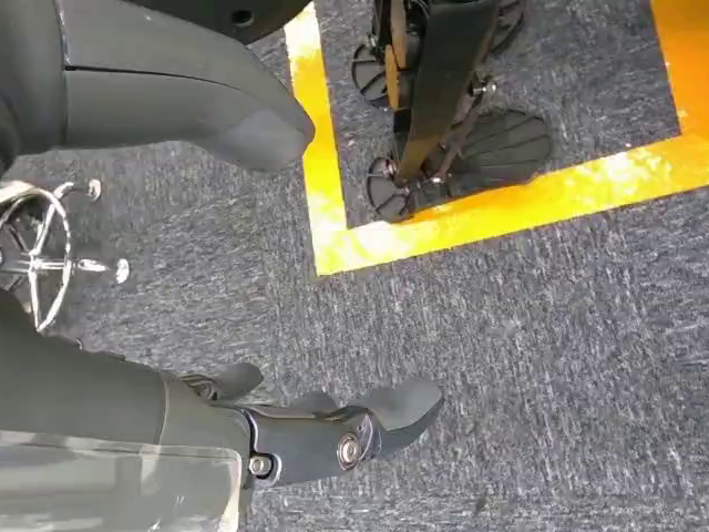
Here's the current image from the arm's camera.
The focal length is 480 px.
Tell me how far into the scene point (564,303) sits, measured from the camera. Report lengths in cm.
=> About 60.2 cm
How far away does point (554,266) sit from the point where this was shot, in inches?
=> About 24.0 in
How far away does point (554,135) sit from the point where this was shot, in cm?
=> About 62.4 cm
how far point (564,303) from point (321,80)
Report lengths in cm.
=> About 50.1 cm
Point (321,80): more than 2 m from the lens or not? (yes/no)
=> No
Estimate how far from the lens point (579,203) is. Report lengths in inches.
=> About 23.8 in
